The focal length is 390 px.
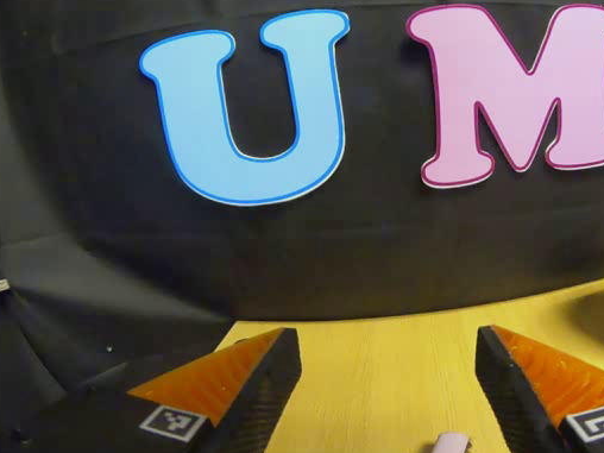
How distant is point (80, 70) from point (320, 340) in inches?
27.57

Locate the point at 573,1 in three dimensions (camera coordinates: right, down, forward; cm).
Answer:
(42.2, -39.8, 38.8)

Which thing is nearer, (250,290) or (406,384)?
(406,384)

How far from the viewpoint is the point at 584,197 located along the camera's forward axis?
0.52 metres

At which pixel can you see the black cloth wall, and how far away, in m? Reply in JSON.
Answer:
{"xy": [382, 237], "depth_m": 0.612}

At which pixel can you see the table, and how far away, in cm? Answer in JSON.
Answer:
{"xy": [358, 427], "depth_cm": 45.8}

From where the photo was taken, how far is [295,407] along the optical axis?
0.52 m

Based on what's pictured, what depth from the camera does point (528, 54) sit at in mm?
445

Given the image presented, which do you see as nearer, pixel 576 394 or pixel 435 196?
pixel 576 394

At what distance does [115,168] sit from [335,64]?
1.385ft

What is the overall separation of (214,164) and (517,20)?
53.7 cm

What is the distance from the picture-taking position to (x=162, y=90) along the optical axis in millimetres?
533

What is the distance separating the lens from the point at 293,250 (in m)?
0.64

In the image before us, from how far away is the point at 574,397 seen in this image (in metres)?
0.08

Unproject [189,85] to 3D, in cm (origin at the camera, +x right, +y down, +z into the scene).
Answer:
(-17.9, -23.1, 52.4)

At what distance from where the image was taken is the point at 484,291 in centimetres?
63.3

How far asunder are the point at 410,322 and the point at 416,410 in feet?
0.78

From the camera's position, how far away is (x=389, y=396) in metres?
0.51
